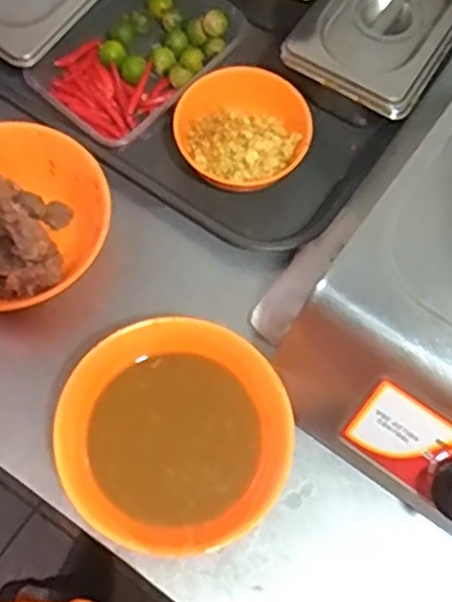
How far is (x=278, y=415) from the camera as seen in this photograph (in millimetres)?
491

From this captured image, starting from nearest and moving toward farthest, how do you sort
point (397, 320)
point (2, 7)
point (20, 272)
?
point (397, 320)
point (20, 272)
point (2, 7)

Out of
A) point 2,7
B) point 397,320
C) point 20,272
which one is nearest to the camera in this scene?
point 397,320

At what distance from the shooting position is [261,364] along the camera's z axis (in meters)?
0.499

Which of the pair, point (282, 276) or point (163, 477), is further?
point (282, 276)

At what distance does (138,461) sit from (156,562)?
0.232 feet

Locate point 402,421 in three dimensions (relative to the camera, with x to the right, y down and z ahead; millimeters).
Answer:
(112, 77, 464)

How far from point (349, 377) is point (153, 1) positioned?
0.392 m

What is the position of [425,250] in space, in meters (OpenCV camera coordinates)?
(0.126, -0.032, 0.465)

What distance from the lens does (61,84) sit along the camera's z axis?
24.54 inches

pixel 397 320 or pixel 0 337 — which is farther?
pixel 0 337

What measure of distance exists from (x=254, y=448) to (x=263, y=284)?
5.68 inches

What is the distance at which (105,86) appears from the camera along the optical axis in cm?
62.2

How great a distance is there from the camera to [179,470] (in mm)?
494

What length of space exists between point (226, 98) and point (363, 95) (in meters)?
0.109

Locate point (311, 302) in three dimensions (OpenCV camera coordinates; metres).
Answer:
(0.054, 0.002, 0.459)

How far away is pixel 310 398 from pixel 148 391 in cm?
11.5

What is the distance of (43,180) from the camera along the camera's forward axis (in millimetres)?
583

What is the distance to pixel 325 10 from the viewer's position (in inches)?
23.70

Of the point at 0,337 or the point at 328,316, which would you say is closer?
the point at 328,316

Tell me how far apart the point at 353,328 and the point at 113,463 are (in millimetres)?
184

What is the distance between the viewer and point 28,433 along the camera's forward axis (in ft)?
1.824

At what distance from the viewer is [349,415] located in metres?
0.476
